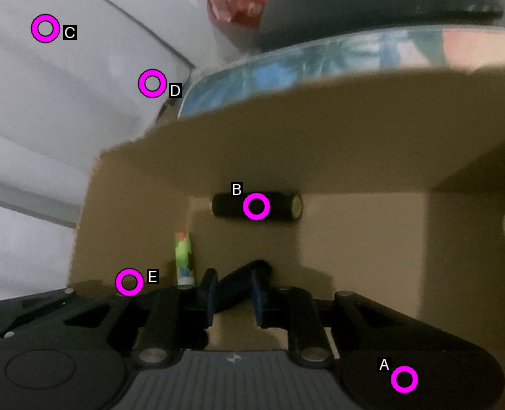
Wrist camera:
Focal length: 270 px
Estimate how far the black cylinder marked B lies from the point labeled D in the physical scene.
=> 41.4 inches
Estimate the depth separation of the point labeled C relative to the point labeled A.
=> 22.1 inches
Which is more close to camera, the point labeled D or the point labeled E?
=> the point labeled E
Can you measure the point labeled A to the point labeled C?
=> 45.0 inches
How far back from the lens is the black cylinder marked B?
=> 8.1 inches
